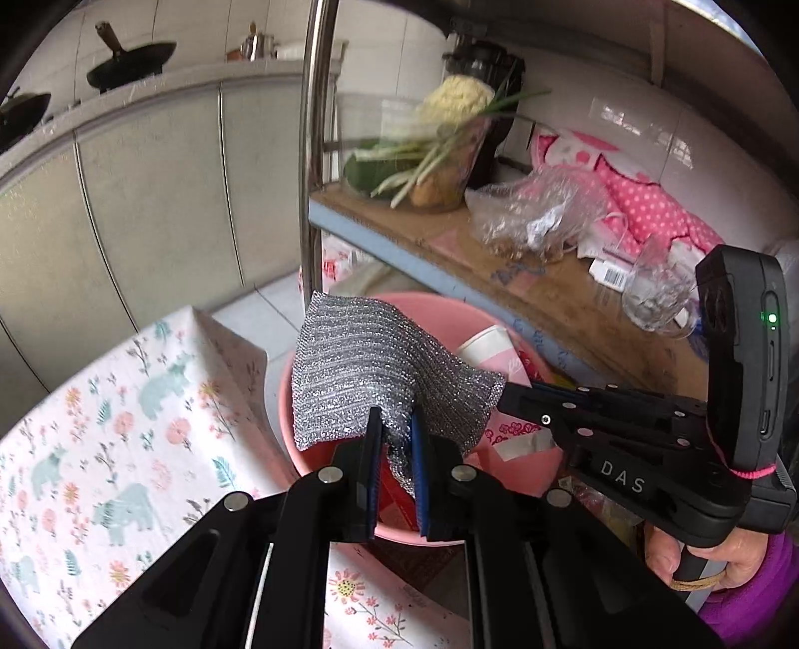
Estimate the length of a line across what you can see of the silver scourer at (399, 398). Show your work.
True span ≈ 10.1 cm
Endpoints: (295, 357), (482, 432)
Span in pixels = √((482 − 295)² + (432 − 357)²) = 201 px
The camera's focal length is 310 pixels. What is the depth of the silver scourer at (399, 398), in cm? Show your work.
Depth = focal length × true span / span in pixels = 310 × 10.1 / 201 = 15.6 cm
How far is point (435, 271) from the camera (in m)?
0.33
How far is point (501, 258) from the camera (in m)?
0.32
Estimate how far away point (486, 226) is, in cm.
29.3
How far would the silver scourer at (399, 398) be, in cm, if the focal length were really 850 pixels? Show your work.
Depth = focal length × true span / span in pixels = 850 × 10.1 / 201 = 42.7 cm
